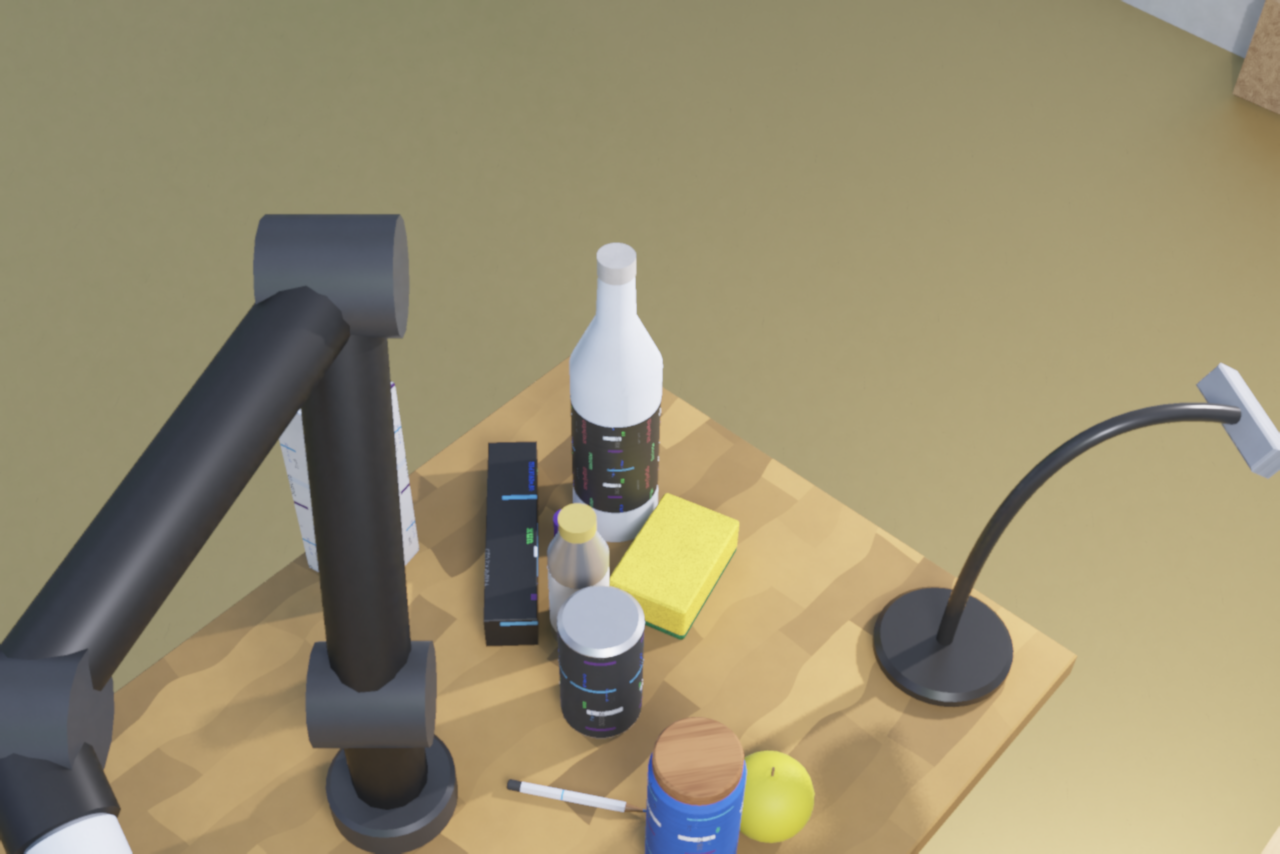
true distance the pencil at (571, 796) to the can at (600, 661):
0.12 meters.
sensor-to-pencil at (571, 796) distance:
1.17 meters.
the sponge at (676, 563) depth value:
1.28 meters.
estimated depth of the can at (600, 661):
1.13 meters.
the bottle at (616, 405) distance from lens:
1.22 meters.
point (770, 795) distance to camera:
1.12 meters.
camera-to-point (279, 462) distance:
2.36 meters.
